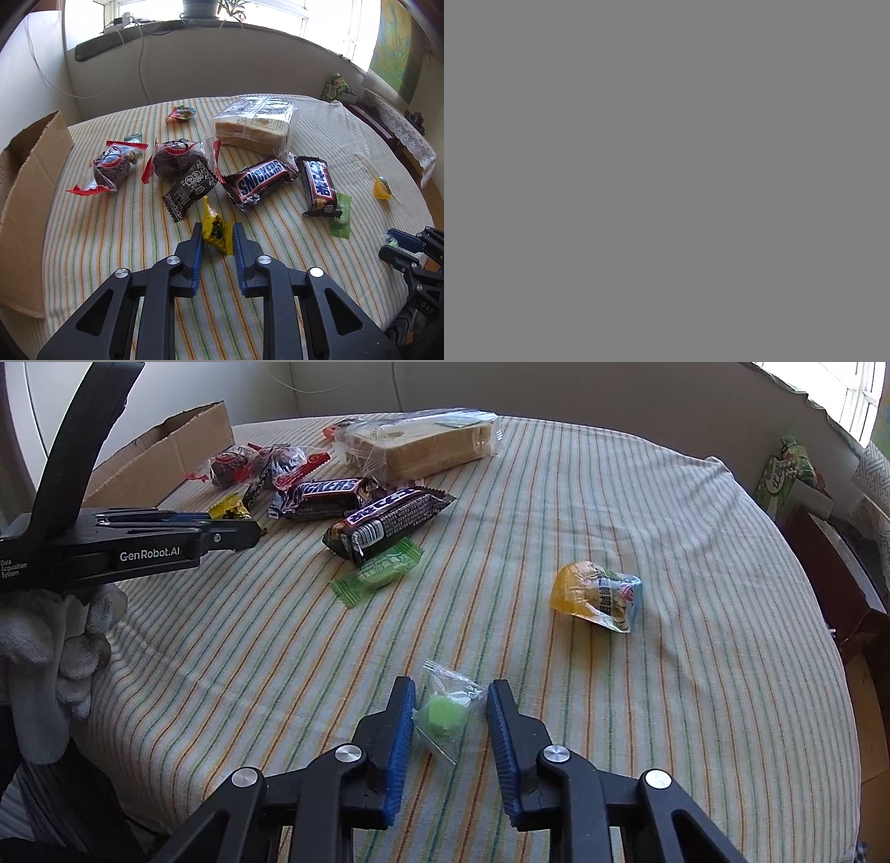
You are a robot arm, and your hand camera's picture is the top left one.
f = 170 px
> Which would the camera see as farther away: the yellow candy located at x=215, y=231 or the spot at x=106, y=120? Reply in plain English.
The spot at x=106, y=120 is further.
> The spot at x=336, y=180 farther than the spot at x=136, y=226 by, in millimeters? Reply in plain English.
Estimated 45 mm.
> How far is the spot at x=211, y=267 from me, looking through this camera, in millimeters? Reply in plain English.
Estimated at 107 mm.
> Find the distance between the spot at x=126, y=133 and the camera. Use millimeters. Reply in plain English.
Depth: 206 mm.
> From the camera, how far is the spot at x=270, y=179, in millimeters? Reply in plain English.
Its depth is about 143 mm.
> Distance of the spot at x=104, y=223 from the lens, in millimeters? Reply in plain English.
About 122 mm.
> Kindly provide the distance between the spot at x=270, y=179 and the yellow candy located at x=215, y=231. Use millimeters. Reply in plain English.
Somewhere around 67 mm.
